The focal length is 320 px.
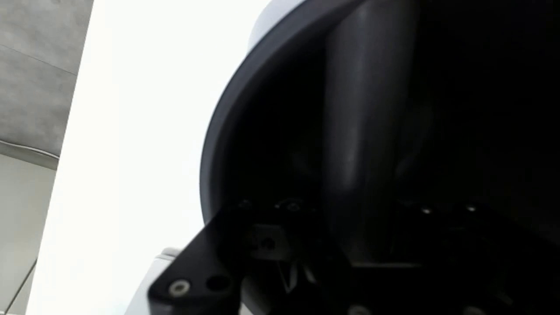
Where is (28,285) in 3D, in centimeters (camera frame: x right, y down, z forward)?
(-82.5, 41.2, 104.6)

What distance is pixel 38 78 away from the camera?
3.974ft

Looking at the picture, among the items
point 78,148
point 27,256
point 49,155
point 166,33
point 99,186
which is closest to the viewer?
point 166,33

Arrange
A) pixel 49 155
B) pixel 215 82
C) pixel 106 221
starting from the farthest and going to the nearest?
pixel 49 155, pixel 106 221, pixel 215 82

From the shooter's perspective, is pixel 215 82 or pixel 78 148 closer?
pixel 215 82

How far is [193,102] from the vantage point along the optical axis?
0.348 metres

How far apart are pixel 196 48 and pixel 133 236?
29.6 cm

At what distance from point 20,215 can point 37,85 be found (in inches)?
19.36

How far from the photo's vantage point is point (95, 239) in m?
0.461

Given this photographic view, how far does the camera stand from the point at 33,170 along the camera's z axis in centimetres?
130.5

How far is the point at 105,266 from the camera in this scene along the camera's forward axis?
49.9 centimetres

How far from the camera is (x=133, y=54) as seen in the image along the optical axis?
313 mm

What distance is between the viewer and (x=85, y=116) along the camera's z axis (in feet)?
1.136

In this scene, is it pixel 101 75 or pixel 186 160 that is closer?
pixel 101 75

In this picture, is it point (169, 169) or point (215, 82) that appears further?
point (169, 169)

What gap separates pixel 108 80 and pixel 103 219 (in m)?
0.210

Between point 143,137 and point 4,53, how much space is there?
1194 mm

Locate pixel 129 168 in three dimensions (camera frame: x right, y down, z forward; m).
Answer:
(-0.187, 0.011, 0.392)

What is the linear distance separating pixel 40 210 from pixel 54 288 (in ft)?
2.891

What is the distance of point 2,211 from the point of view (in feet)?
3.762

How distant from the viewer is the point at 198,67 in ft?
1.068

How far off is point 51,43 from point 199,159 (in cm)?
111.7

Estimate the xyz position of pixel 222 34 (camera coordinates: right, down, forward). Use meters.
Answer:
(-0.057, -0.120, 0.309)
